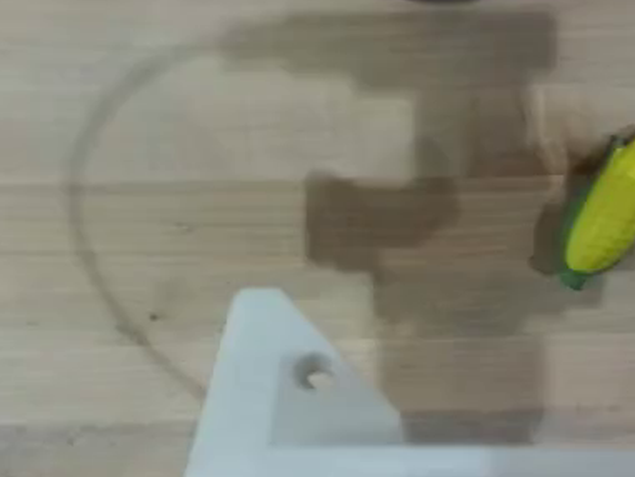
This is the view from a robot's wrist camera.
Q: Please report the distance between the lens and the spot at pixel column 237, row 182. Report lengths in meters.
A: 0.338 meters.
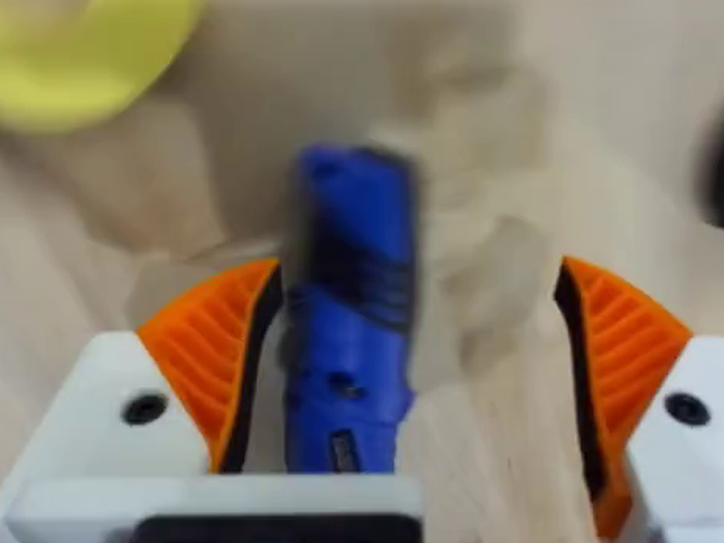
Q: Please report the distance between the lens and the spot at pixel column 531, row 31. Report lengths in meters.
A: 0.227 meters.
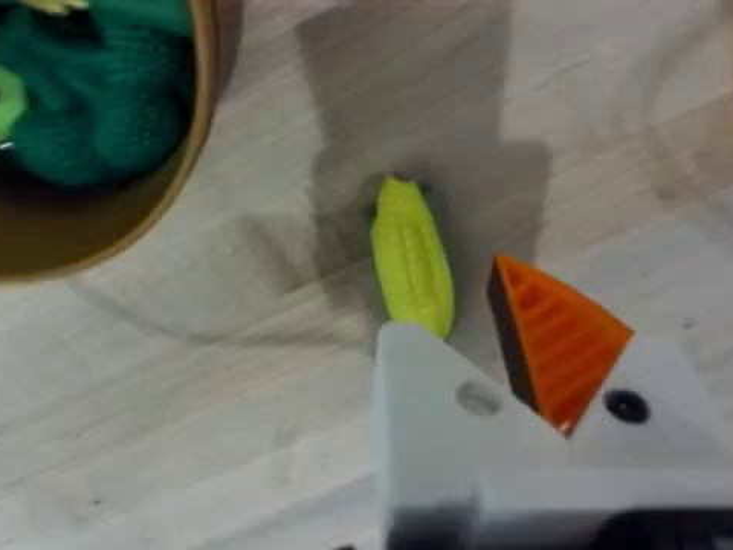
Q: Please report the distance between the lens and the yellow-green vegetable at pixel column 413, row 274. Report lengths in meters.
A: 0.253 meters.
